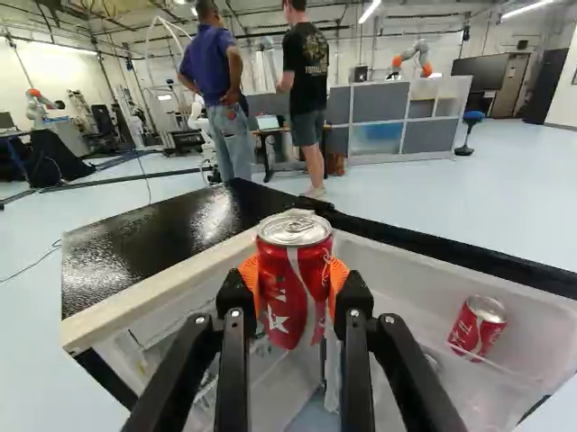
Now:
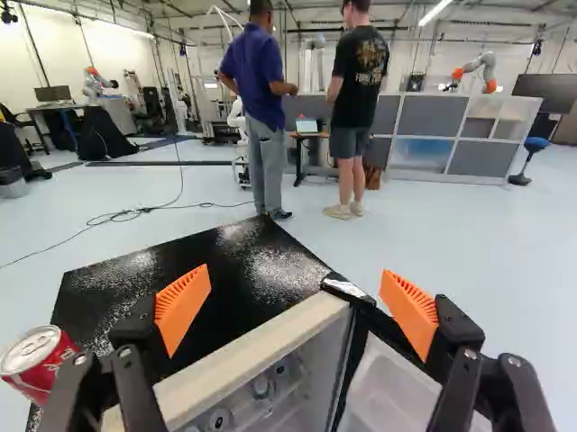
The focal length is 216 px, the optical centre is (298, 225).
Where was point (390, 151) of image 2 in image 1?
[349, 139]
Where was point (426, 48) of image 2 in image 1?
[369, 43]
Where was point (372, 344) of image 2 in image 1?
[336, 234]
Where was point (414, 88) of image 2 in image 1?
[361, 79]
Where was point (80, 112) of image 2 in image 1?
[26, 139]
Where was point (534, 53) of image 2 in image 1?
[464, 39]
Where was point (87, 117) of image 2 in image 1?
[35, 142]
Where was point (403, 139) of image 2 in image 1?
[358, 126]
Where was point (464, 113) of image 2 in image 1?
[408, 97]
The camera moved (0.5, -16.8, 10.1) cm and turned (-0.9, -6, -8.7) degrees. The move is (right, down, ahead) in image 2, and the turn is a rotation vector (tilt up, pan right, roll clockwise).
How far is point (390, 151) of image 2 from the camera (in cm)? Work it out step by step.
Match in image 1: (349, 139)
Lens distortion: small
Without the rotation = (349, 139) rotated by (0.9, 6, 8.7) degrees = (387, 143)
Disparity in y = 143 - 151 = -8 px, too small to triangulate
Depth by eye: about 328.5 cm
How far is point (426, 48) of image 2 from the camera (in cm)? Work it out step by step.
Match in image 1: (369, 43)
Lens distortion: small
Without the rotation = (369, 43) rotated by (0.9, 6, 8.7) degrees = (425, 43)
Disparity in y = 43 - 48 = -5 px, too small to triangulate
Depth by eye: about 625.3 cm
